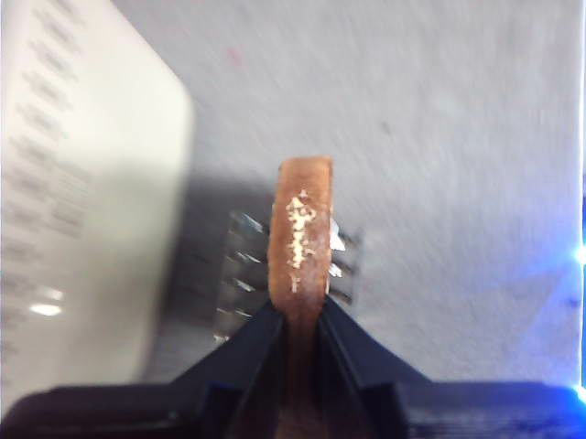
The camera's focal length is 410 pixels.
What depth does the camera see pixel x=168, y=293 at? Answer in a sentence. Measured from the camera, pixel x=168, y=293 is 31.5 cm away.
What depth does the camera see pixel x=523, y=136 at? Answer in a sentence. Measured from the camera, pixel x=523, y=136 is 28.7 cm away.
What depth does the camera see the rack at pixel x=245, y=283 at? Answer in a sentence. Measured from the camera, the rack at pixel x=245, y=283 is 30.5 cm away.
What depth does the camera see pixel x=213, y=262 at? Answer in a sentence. Measured from the camera, pixel x=213, y=262 is 31.3 cm away.
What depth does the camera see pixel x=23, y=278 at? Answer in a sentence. Measured from the camera, pixel x=23, y=278 is 17.5 cm away.
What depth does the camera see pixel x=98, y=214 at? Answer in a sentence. Measured from the camera, pixel x=98, y=214 is 21.5 cm away.
